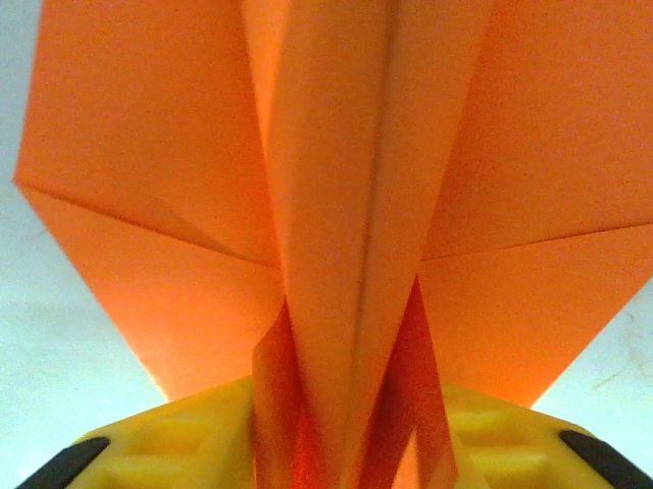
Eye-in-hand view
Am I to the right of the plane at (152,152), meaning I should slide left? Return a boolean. true
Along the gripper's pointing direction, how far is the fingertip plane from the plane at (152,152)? about 1.3 cm
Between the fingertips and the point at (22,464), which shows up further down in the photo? the point at (22,464)
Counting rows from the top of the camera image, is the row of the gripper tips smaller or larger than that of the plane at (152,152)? larger
